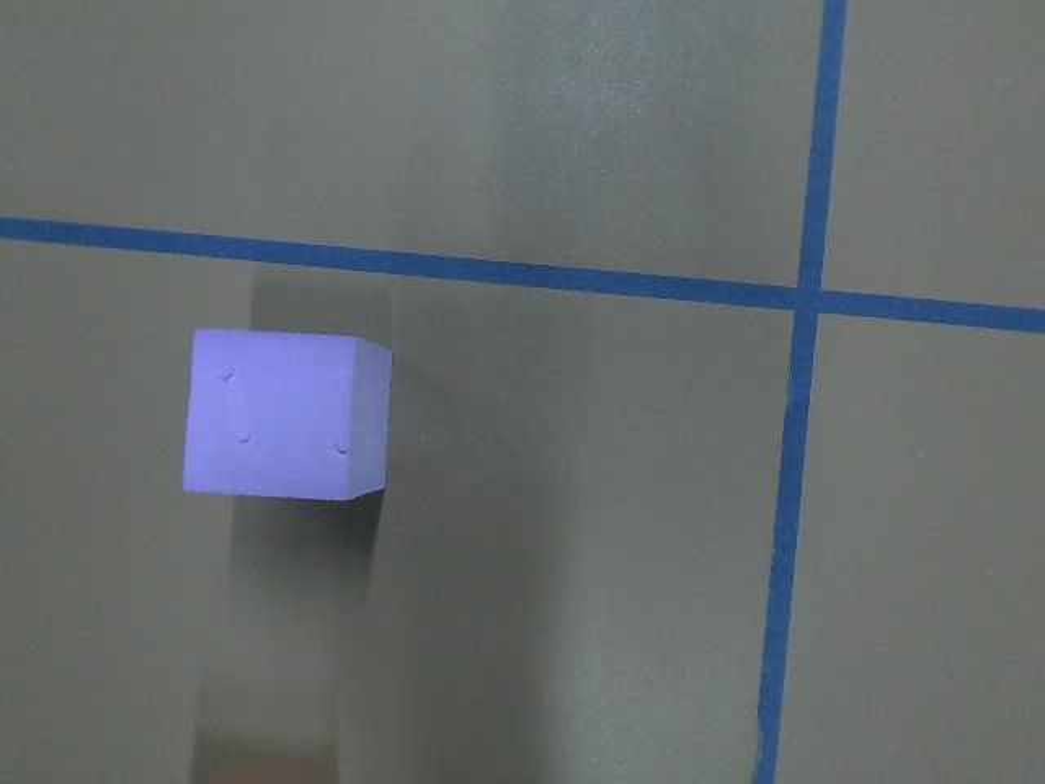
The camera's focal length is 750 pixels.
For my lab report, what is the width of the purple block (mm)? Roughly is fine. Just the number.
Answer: 79
